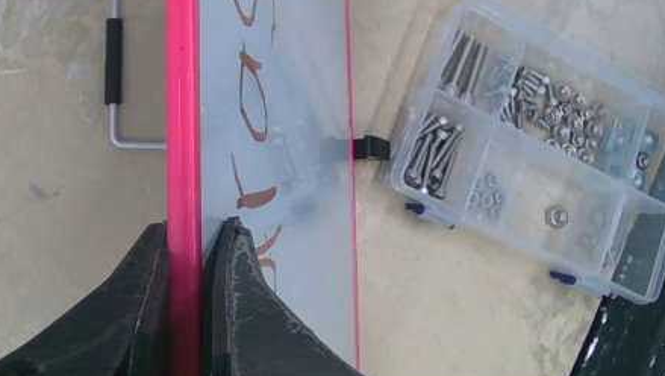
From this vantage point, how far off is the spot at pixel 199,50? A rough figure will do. Close to 12 cm.
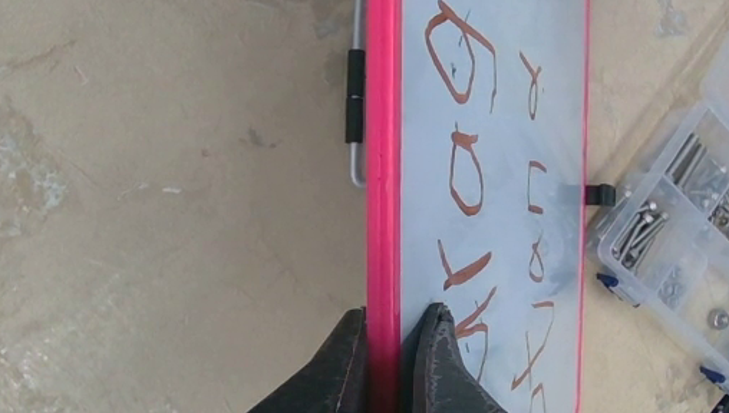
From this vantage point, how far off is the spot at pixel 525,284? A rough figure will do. Close to 24 cm.
